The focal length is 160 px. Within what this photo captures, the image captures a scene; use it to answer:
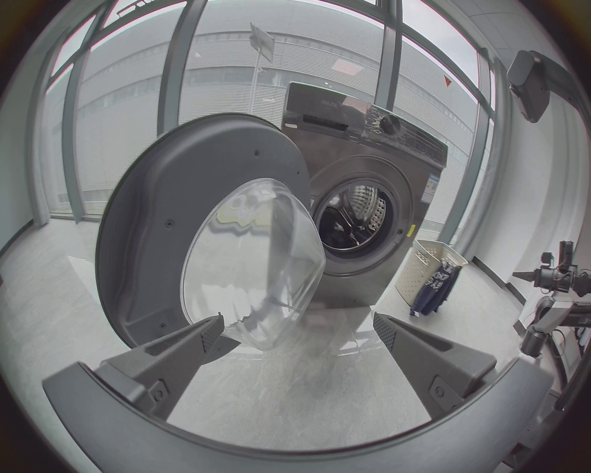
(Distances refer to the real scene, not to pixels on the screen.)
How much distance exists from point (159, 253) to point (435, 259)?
1.008m

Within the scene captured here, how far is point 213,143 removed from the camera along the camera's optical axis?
0.411ft

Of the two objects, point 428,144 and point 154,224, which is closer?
point 154,224

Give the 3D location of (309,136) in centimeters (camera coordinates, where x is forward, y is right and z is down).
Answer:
(36.9, 3.6, -25.6)

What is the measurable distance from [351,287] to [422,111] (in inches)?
63.52

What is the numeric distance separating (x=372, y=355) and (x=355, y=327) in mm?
151

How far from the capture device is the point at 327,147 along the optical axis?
1.266ft

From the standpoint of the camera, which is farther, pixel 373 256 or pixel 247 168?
pixel 373 256

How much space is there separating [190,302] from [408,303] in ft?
3.577

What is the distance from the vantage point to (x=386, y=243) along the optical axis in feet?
1.865

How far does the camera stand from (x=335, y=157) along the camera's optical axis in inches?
15.83

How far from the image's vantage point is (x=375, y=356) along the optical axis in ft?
1.780

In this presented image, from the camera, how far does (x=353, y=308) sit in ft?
2.515

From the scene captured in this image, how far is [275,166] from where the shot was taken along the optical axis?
0.224 meters

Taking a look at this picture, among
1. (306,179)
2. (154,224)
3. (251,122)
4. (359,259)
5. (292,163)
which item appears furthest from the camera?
(359,259)

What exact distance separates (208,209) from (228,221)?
34 millimetres

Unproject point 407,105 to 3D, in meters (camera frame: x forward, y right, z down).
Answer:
(0.929, 0.948, -1.104)

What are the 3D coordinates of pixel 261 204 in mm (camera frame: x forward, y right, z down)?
(223, -48, -45)

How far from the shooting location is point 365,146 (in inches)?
15.25

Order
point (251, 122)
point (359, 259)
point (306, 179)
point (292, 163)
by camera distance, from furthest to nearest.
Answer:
point (359, 259) > point (306, 179) > point (292, 163) > point (251, 122)

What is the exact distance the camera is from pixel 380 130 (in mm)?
357

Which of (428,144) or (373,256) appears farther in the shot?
(373,256)

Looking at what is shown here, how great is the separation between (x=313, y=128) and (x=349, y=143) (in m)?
0.104
